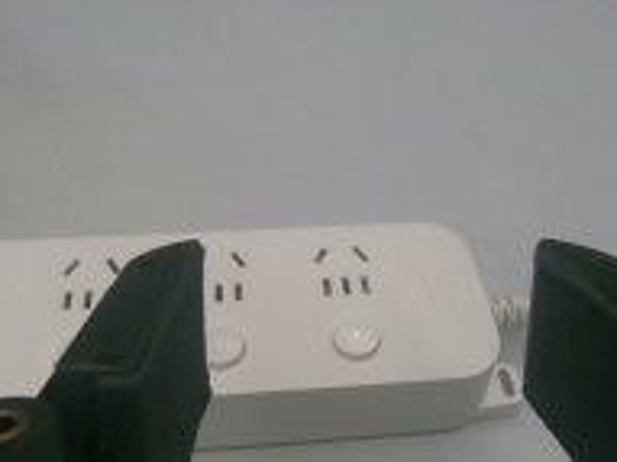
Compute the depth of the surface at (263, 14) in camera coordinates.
42.5 centimetres

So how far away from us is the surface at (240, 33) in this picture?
40.8 centimetres

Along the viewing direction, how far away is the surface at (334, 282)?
23.5 centimetres

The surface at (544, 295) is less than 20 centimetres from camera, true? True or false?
True

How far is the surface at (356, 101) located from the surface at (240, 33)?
9.0 centimetres

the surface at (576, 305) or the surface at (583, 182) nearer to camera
The surface at (576, 305)

